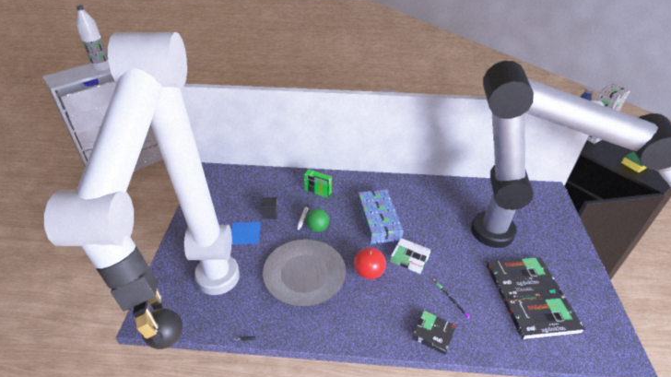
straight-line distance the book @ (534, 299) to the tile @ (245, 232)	30.6in
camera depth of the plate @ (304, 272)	45.4in
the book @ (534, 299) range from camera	43.0in
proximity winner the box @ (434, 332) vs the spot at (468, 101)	the box @ (434, 332)
